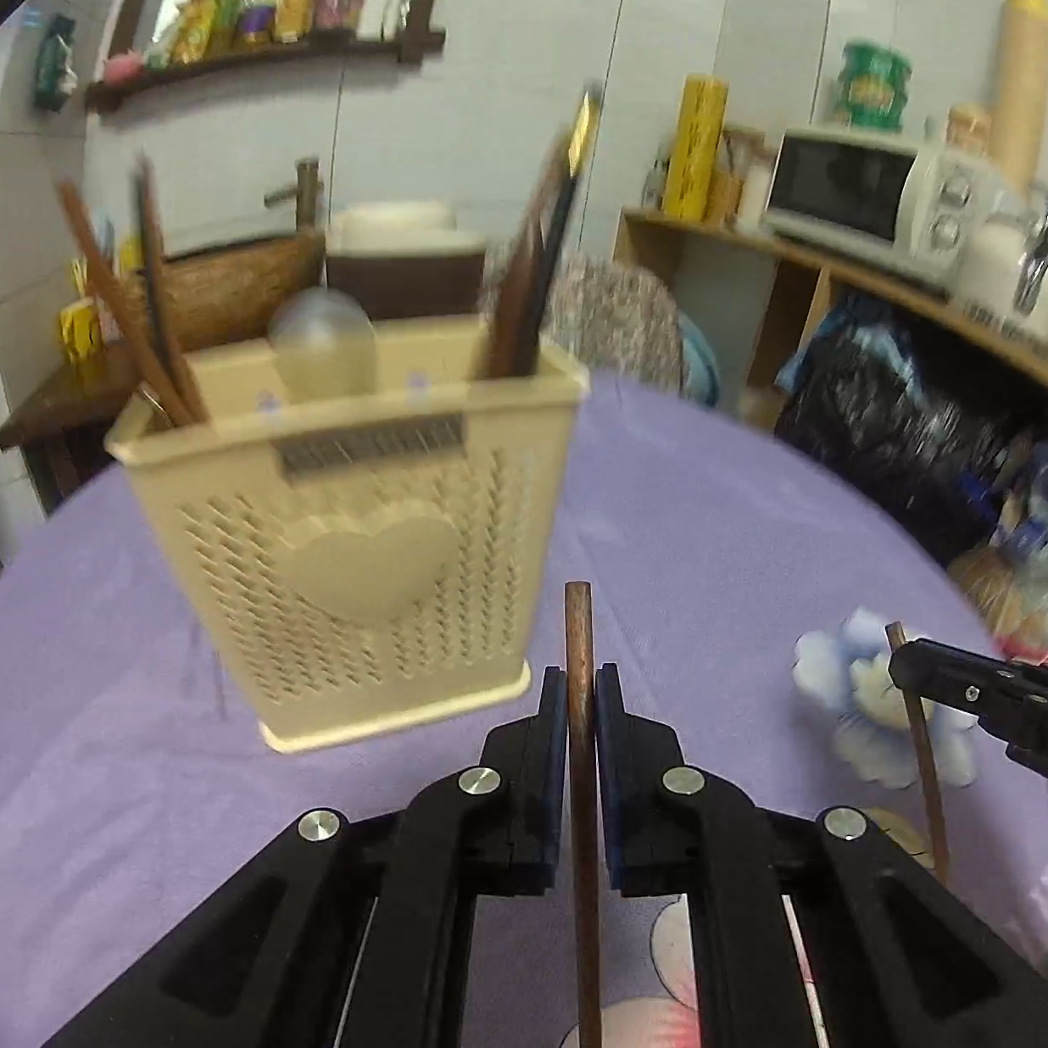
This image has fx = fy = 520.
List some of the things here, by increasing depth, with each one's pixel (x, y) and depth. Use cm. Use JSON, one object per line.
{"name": "cream plastic basket", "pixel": [372, 564], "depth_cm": 15.5}
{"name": "brown woven basket", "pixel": [231, 293], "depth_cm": 52.9}
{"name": "white microwave oven", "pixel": [892, 203], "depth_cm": 59.0}
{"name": "black plastic bag", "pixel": [928, 447], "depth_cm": 59.4}
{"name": "yellow cylindrical container", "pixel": [688, 144], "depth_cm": 85.7}

